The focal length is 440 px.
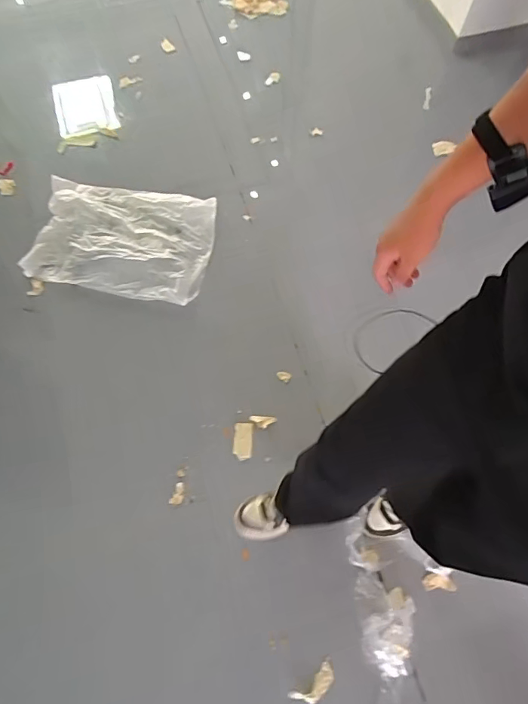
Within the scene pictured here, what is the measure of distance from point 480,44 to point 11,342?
2468 millimetres

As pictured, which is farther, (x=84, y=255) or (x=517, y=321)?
(x=84, y=255)

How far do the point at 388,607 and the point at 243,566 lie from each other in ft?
1.365

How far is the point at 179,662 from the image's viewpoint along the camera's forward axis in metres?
1.159

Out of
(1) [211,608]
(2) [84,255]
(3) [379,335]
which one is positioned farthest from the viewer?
(2) [84,255]

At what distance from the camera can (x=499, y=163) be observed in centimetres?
45.9

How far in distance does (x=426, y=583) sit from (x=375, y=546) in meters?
0.160

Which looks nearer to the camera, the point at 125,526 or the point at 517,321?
the point at 517,321

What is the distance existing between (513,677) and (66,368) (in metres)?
1.624

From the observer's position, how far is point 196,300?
152.7 centimetres

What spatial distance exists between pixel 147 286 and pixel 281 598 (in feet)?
3.604

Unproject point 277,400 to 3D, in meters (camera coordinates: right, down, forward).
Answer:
(0.045, 0.157, 1.413)

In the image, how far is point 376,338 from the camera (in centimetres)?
106.8

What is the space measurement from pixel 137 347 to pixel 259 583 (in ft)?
2.702

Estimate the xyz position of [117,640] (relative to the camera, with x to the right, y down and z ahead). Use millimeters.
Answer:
(-405, 797, 1206)

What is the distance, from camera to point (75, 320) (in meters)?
1.530

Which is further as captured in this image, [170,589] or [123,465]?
[123,465]

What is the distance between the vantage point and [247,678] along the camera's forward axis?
3.702ft

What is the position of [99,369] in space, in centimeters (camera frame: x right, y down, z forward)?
(-56.1, 6.0, 148.7)

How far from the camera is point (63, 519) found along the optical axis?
133.8 centimetres

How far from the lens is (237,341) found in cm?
143.5

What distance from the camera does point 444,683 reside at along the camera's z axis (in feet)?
3.755

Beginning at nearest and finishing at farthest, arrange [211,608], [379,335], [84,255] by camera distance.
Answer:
[379,335]
[211,608]
[84,255]
